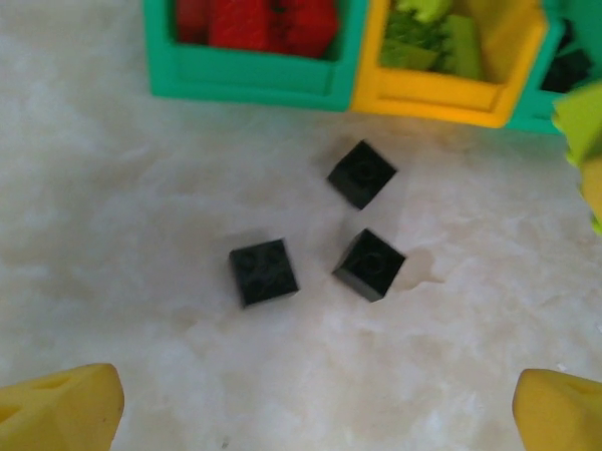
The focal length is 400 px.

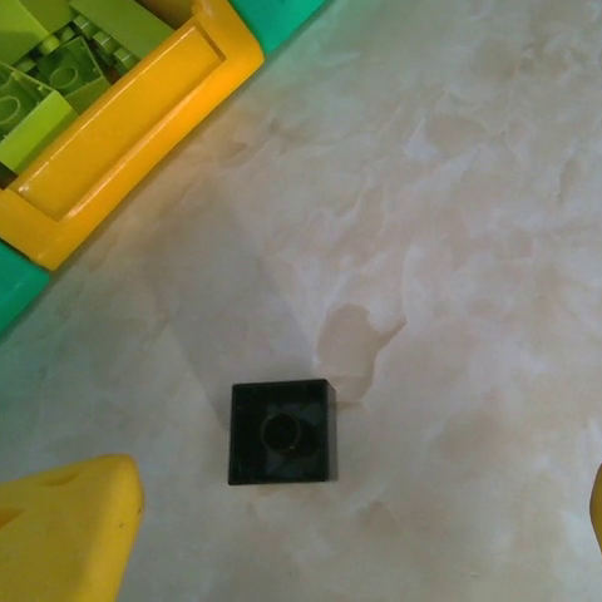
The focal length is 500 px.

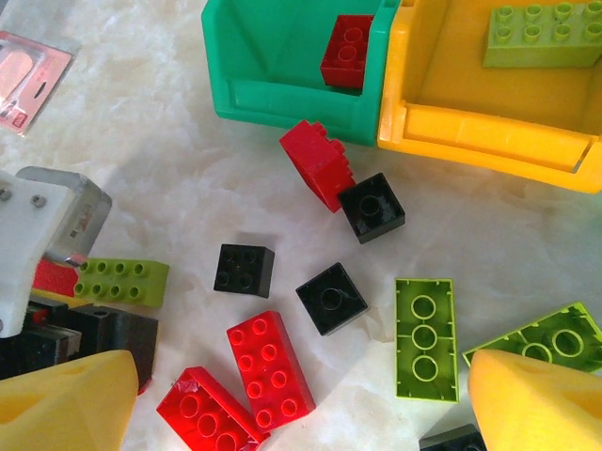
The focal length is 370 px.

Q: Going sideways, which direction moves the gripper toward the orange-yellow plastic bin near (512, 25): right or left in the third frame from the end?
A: right
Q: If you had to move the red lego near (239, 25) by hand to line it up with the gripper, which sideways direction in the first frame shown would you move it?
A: right
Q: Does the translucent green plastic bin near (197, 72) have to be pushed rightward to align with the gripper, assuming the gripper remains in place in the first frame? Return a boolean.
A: true
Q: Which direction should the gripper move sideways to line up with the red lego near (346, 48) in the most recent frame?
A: right
